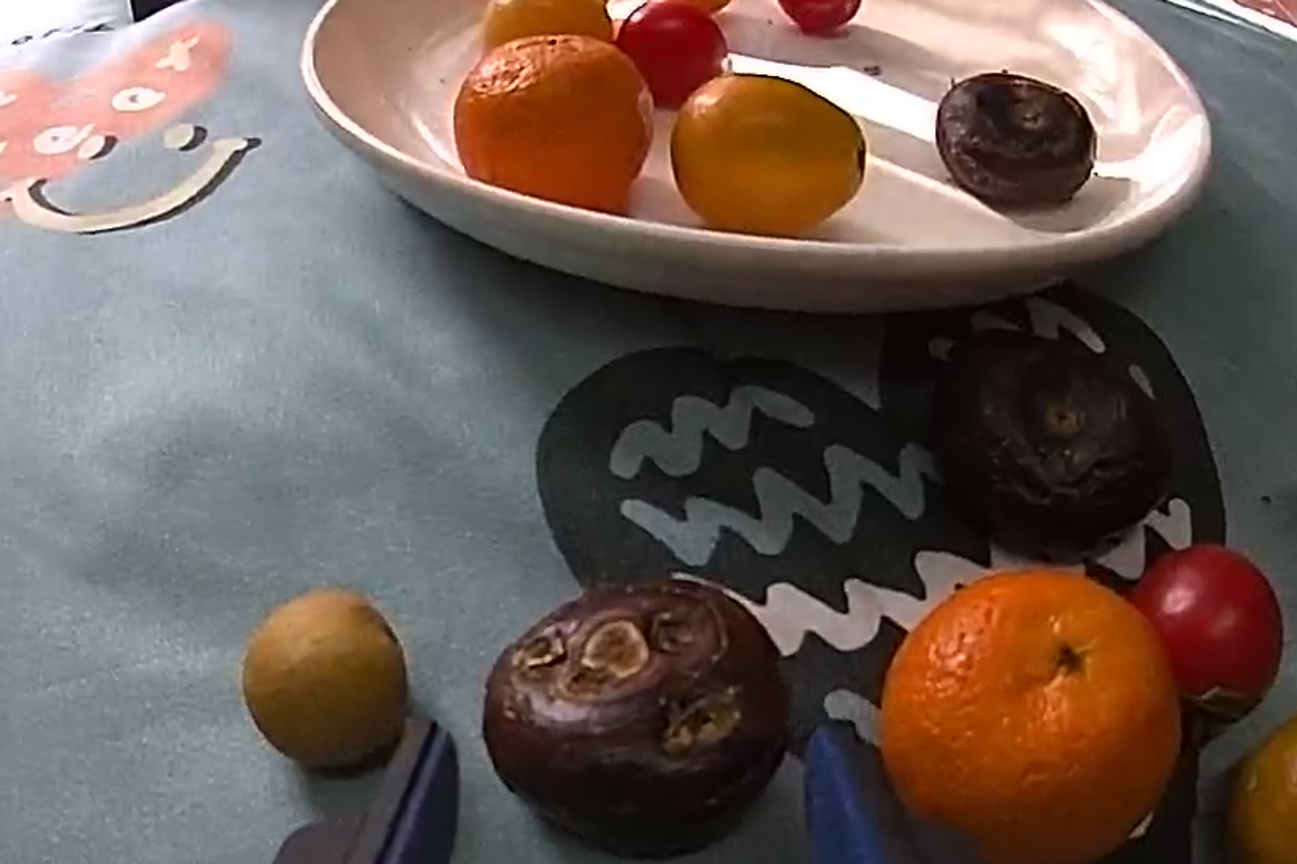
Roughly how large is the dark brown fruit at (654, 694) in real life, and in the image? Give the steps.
Real span ≈ 4.1 cm
Edges: (550, 818), (735, 599)
Span in pixels = √((735 − 550)² + (818 − 599)²) = 287 px
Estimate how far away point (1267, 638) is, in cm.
13.1
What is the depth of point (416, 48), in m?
0.277
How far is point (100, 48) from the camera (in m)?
0.316
